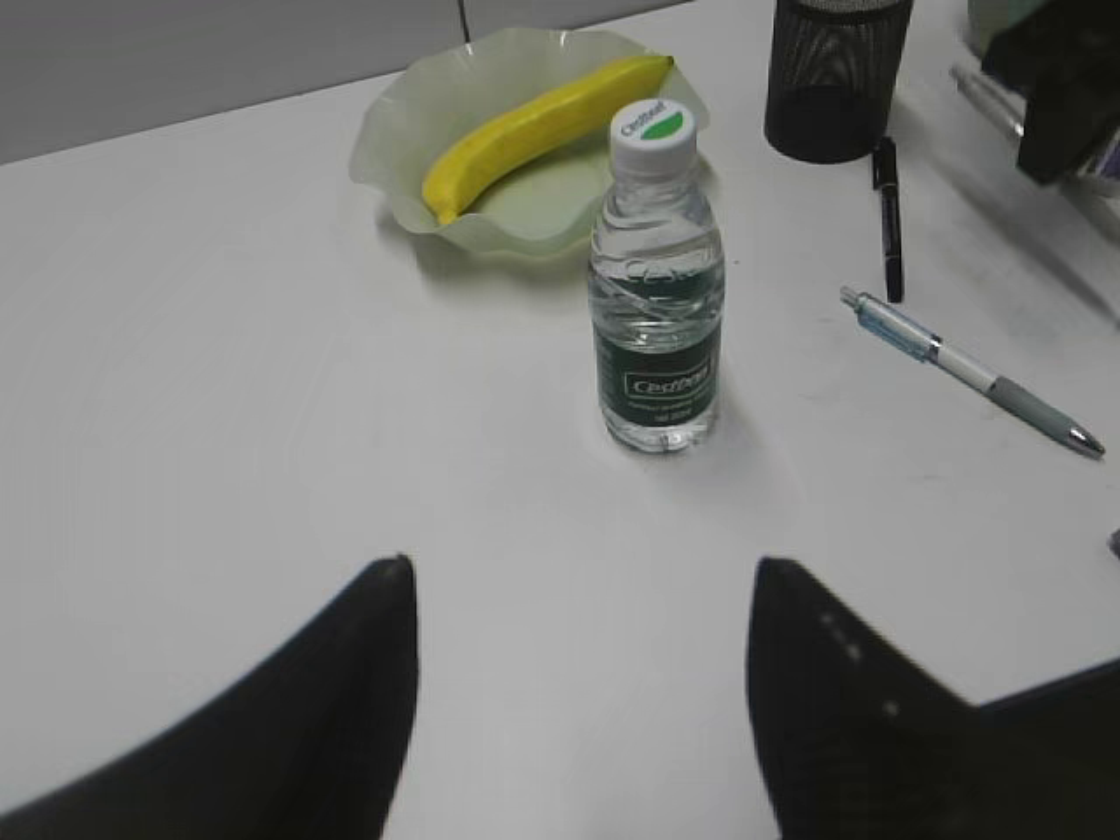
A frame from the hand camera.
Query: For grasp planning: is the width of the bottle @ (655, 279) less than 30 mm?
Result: No.
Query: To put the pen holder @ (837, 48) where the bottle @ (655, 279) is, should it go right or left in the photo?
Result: Left.
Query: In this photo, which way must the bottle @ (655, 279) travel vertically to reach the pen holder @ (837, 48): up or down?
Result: Up.
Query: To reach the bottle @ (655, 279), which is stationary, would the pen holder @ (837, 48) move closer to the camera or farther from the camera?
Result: Closer.
